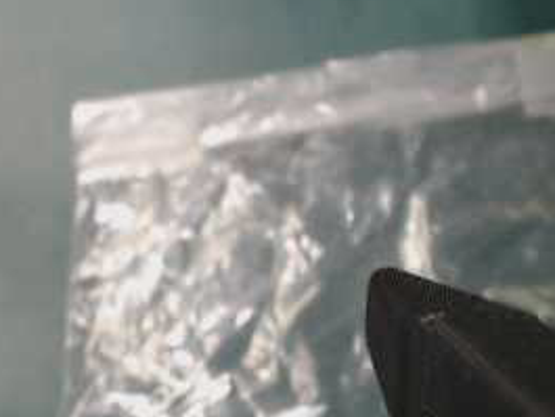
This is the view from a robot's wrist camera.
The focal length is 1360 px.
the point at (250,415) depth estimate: 17.1 inches
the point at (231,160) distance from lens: 20.2 inches
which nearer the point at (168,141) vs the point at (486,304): the point at (486,304)
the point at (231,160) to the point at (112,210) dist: 1.9 inches
